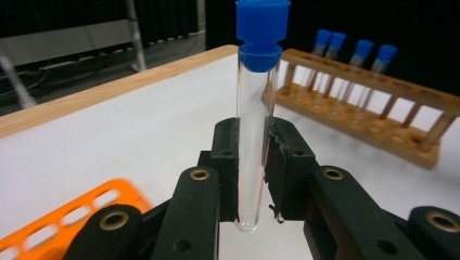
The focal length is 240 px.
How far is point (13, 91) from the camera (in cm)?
153.3
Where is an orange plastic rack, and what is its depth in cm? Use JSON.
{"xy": [42, 246], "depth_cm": 15.5}
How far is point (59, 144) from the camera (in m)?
0.298
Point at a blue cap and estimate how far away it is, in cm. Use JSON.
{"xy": [387, 51], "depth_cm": 27.3}
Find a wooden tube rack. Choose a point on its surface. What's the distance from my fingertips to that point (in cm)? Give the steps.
Where the fingertips would meet: at (250, 146), depth: about 11.4 cm
Wooden tube rack: at (411, 143), depth: about 31.6 cm
Forward = object depth - fingertip depth = 31.6 - 11.4 = 20.2 cm
Right of the fingertips: about 23.6 cm
Down from the fingertips: about 1.0 cm
Straight-line distance = sqrt(forward^2 + right^2 + down^2) = sqrt(20.2^2 + 23.6^2 + 1.0^2) = 31.1 cm
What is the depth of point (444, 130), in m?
0.279
